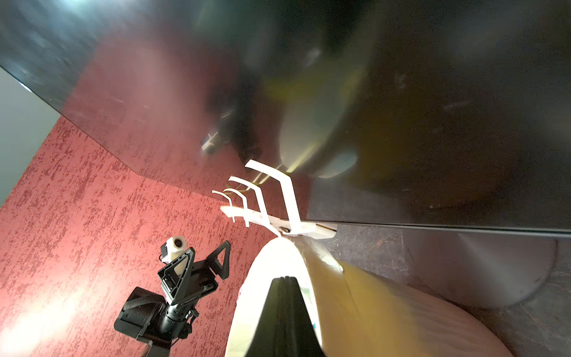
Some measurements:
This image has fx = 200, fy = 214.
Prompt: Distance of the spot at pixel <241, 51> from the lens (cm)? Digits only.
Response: 6.2

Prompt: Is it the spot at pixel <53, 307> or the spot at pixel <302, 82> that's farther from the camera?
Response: spot at pixel <53, 307>

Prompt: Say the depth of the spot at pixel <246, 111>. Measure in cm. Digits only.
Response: 9.2

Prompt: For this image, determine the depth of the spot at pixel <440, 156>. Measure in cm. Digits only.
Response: 8.7

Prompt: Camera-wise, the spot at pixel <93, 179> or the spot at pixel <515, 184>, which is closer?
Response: spot at pixel <515, 184>

